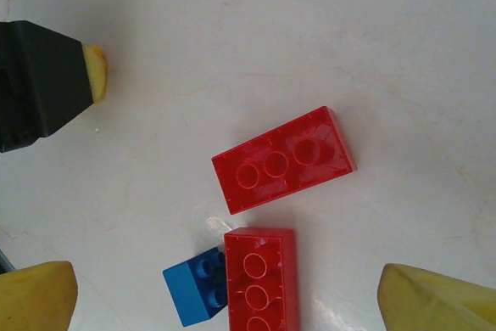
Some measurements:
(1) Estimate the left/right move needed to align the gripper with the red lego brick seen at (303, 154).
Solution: right by 35 mm
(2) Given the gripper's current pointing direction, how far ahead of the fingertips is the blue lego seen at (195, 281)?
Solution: 56 mm
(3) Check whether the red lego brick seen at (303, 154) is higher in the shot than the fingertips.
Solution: yes
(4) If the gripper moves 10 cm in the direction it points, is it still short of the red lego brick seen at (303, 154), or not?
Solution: no
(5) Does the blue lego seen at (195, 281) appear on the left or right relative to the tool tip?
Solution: left
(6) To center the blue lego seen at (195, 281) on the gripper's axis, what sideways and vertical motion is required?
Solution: left by 16 mm / down by 61 mm
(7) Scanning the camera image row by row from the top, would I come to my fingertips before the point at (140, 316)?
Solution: yes
